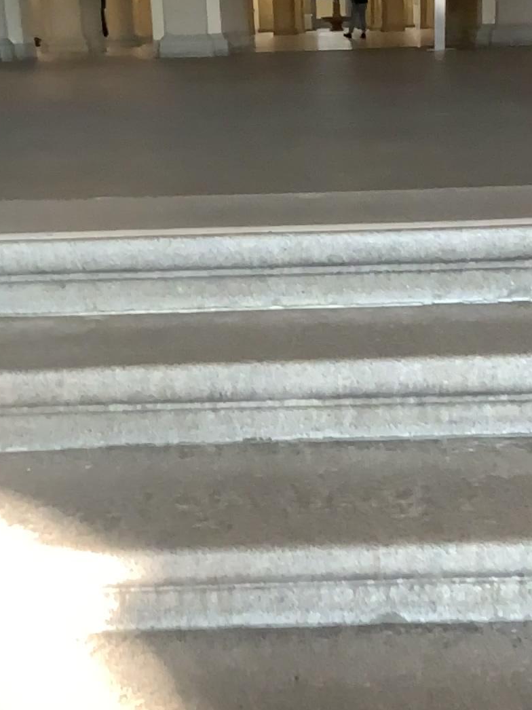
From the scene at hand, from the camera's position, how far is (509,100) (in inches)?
155

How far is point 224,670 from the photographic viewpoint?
141 cm

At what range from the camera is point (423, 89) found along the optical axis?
439 centimetres

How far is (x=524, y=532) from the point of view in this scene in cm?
144

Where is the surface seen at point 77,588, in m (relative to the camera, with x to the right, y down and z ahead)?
(-0.26, 0.32, 1.53)

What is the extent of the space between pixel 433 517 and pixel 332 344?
393 millimetres

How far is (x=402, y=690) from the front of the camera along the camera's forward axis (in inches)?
53.2

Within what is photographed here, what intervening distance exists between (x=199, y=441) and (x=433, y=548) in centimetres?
46

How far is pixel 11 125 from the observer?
3.80 metres

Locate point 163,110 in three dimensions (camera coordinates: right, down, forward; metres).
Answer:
(-0.38, -0.91, 4.04)

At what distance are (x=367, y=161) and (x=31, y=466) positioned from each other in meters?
1.39

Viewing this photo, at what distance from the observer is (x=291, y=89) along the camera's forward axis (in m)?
4.52

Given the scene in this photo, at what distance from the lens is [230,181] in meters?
2.50

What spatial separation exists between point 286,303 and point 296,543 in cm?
58

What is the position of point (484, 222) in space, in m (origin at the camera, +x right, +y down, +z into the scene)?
(0.40, -0.24, 1.94)

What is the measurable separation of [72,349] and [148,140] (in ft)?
5.38

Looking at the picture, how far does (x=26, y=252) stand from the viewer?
1.96 m
